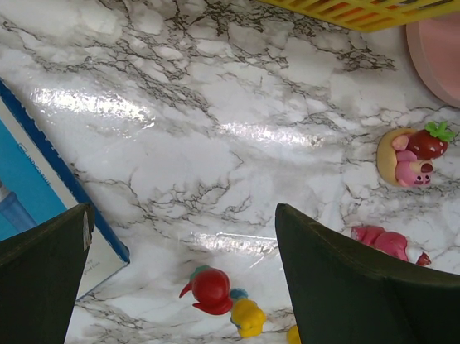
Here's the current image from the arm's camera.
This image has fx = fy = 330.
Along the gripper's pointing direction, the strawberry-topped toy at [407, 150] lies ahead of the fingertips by 5.4 in.
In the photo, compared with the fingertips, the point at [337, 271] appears lower.
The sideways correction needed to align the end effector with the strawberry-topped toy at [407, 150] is 8.4 in to the right.
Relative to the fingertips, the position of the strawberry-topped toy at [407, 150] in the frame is higher.
